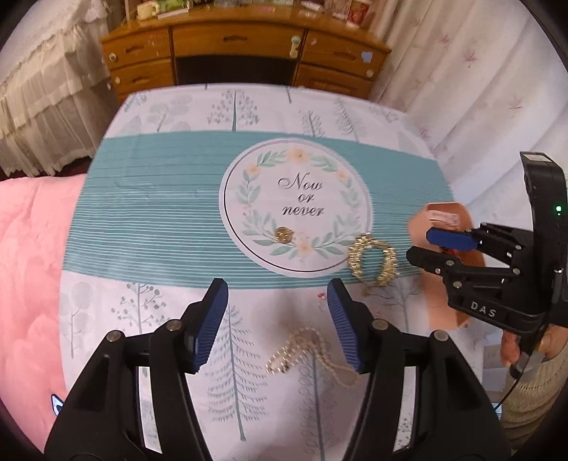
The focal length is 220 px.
Checking: how far is the peach box seen at 444,220 from my camera right now? approximately 0.238 meters
How much farther than the spot at 354,360 is the spot at 449,273 from the camera? approximately 0.061 meters
At what distance from the camera does the wooden dresser seen at 241,53 appear? approximately 0.642 meters
Tell me the distance between the camera and the spot at 198,270. approximately 0.222 meters
Distance, the wooden dresser seen at 241,53 to the peach box seen at 444,220? approximately 0.848 meters
Depth to the spot at 240,277, please. approximately 0.227 meters
Does the gap between the lens and the spot at 302,321 exceed 0.3 meters? (yes/no) no
